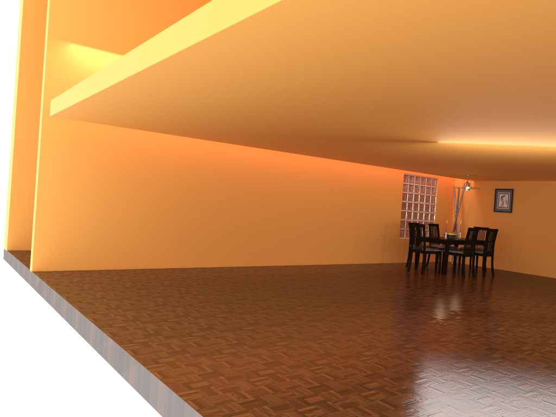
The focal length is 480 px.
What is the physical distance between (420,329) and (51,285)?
349 centimetres

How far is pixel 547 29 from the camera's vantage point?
1.89 m

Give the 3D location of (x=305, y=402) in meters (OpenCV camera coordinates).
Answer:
(0.14, 0.94, 2.34)

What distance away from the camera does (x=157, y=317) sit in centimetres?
379

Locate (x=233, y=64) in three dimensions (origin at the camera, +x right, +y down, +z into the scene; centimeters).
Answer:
(-25, -80, 268)

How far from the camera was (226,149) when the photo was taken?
687cm

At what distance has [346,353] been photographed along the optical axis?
320cm

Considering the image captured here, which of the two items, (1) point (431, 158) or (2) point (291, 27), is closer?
(2) point (291, 27)

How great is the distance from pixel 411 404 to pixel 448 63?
1.72 meters

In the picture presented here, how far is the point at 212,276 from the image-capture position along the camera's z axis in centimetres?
603

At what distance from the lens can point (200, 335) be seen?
3.38 metres

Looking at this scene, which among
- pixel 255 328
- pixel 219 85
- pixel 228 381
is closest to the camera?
pixel 228 381

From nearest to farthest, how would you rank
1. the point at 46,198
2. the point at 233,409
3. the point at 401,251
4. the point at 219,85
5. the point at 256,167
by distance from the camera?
the point at 233,409
the point at 219,85
the point at 46,198
the point at 256,167
the point at 401,251

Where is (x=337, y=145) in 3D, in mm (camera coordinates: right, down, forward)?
(721, -760, 5785)

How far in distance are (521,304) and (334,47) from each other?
4.55m

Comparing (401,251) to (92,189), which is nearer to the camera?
(92,189)

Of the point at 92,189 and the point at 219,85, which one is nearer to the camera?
the point at 219,85

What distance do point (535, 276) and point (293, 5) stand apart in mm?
8383

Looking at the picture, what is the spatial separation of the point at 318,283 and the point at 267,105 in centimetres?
294

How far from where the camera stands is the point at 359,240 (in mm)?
8556

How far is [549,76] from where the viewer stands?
2.49m

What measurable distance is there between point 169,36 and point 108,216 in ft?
12.3

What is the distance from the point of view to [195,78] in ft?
10.0
